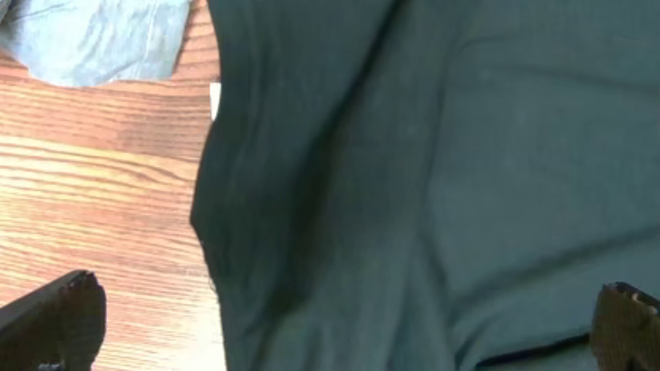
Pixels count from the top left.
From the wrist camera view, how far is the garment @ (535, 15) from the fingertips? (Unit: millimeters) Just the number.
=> 276
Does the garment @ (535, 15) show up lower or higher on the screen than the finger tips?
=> higher
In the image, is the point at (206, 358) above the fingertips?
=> no
